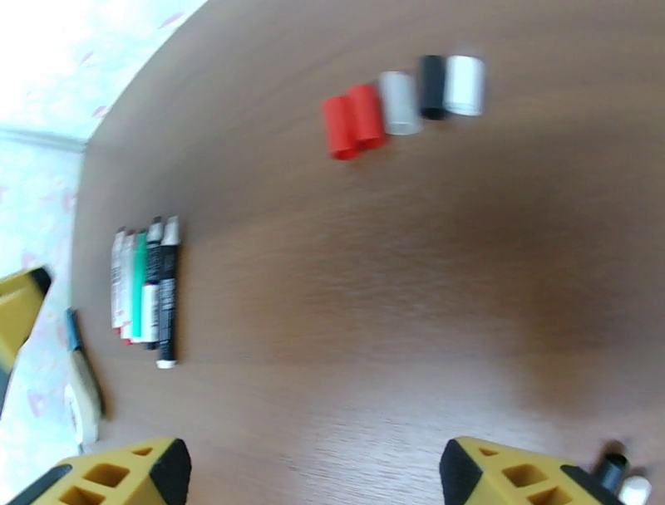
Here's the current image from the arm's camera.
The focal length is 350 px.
Prompt: what is distance of the spot at <104, 221> to the camera
(Unit: cm) Just the number.
Response: 46.0

Prompt: What's the depth to the spot at <562, 304>? (Unit: cm) Just the number.
Response: 12.7

Prompt: Judge whether the spot at <232, 206> lies more than 10 cm away from the camera. Yes or no?
Response: Yes.

Prompt: How far is the spot at <562, 304> away from the spot at <59, 163>? (Unit: cm) Just the number.
Response: 95.4

Prompt: I want to know how far the spot at <531, 455> is from the camera. (Unit: cm) Just the number.
Response: 6.7

Prompt: farther from camera: the spot at <302, 353> or the spot at <401, 108>?
Response: spot at <302, 353>

Prompt: Has the spot at <59, 163> got more than 50 cm of space between it and the camera? Yes or no?
Response: Yes.

